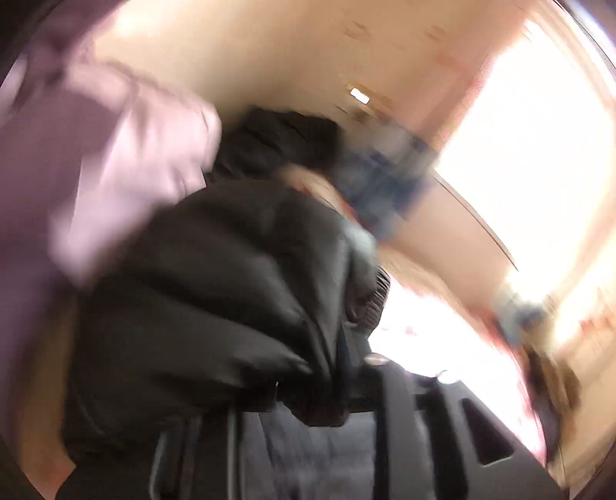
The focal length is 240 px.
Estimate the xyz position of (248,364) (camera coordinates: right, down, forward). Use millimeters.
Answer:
(-17, 30, 60)

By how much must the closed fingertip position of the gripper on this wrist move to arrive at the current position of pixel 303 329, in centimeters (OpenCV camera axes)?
(-0.1, -1.2, -6.0)

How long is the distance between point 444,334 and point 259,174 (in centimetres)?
75.3

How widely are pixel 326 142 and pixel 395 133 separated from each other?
0.804 feet

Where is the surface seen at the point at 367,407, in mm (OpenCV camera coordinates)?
(19, 49, 63)

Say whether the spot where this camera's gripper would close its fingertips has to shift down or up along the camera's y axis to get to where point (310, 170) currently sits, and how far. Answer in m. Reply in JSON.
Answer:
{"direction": "up", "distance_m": 0.278}

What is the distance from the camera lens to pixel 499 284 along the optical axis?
0.946m

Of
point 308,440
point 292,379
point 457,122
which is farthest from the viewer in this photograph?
point 457,122

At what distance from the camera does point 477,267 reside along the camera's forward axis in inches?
36.53

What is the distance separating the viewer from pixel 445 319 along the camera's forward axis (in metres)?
0.760

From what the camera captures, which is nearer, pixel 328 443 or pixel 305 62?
pixel 328 443

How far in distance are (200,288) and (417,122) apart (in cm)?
85.8

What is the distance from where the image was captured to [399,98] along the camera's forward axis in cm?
71.4

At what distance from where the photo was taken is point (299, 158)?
53.2cm

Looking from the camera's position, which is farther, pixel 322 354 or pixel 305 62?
pixel 305 62

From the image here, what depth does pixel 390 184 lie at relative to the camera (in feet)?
2.460

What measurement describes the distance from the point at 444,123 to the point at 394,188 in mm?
315

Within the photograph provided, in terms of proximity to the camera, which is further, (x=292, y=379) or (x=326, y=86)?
(x=326, y=86)

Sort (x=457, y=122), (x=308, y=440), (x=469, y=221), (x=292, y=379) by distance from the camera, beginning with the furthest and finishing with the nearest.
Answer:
(x=469, y=221), (x=457, y=122), (x=308, y=440), (x=292, y=379)

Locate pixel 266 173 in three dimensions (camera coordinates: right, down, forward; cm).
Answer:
(-8.3, -16.4, 44.4)

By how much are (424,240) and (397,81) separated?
0.663 m

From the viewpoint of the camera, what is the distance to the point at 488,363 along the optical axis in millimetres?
702

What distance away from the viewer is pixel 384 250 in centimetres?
88.9

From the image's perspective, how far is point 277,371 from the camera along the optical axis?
0.213 ft

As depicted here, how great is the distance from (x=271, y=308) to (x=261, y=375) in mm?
21

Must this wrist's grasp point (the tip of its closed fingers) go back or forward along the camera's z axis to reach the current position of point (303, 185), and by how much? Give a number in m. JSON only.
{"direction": "forward", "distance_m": 0.445}

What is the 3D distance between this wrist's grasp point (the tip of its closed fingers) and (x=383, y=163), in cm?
74.3
